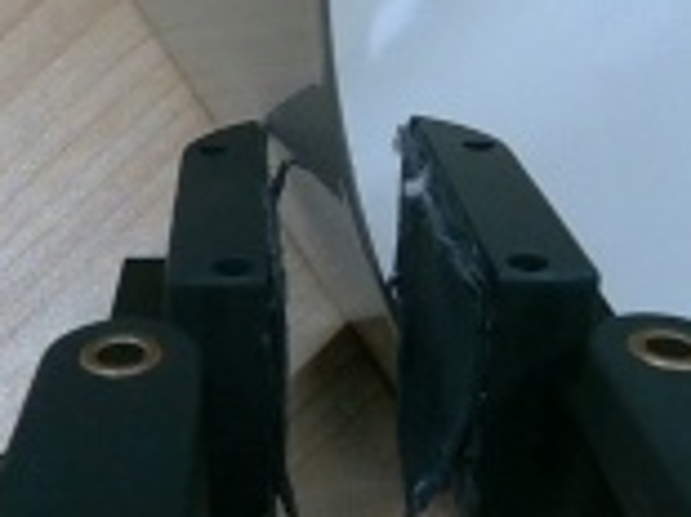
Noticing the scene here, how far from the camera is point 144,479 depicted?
0.061 metres

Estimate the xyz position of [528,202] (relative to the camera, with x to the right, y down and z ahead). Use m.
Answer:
(0.016, -0.005, 0.086)

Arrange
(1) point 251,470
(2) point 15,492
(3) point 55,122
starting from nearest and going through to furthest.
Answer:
(2) point 15,492 < (1) point 251,470 < (3) point 55,122

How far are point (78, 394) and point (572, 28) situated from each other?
10.0 cm

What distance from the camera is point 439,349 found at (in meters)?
0.091

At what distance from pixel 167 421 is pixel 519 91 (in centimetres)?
8.7

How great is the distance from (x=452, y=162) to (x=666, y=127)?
0.054 metres

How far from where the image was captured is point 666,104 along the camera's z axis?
0.445 feet

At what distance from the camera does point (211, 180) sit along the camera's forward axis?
9.3 cm

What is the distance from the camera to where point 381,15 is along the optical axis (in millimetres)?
143

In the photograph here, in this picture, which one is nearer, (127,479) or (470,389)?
(127,479)

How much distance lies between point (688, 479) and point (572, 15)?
0.314 ft

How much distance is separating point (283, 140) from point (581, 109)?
0.170 ft

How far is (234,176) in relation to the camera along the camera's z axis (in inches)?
3.68

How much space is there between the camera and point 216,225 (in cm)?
8.5

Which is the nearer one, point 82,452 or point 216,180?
point 82,452

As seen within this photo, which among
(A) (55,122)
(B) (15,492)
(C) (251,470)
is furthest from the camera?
(A) (55,122)

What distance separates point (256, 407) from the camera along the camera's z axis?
80 millimetres

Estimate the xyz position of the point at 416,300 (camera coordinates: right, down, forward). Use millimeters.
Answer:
(7, 4, 97)

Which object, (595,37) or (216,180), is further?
(595,37)

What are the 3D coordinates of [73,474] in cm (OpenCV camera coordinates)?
(-1.7, 1.4, 6.0)

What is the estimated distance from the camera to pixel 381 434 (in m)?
0.113
